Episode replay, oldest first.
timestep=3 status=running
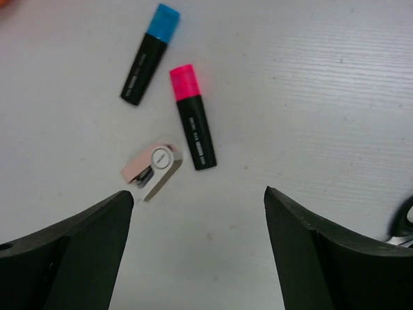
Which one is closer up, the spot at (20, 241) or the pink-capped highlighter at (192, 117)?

the spot at (20, 241)

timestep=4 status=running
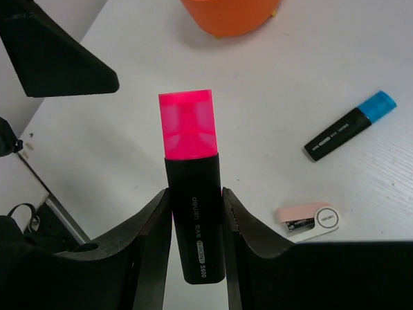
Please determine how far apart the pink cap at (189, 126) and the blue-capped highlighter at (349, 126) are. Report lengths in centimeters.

~24.7 cm

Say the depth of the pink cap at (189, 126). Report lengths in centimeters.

~12.9 cm

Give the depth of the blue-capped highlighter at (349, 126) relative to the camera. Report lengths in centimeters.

~30.7 cm

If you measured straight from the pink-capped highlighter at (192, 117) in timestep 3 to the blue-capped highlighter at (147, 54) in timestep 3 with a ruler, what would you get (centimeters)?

~8.2 cm

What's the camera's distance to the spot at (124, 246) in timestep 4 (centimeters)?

~7.4 cm

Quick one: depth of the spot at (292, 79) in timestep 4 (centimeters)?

~36.5 cm

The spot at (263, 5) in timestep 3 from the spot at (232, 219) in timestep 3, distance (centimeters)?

~21.3 cm

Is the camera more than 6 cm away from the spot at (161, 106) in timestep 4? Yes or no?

yes

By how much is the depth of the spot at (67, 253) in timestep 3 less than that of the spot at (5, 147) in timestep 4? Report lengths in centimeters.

2.5 cm

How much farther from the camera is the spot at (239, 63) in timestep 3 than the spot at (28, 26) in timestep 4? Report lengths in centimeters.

9.4 cm

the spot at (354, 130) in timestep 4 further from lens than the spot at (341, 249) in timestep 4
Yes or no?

yes

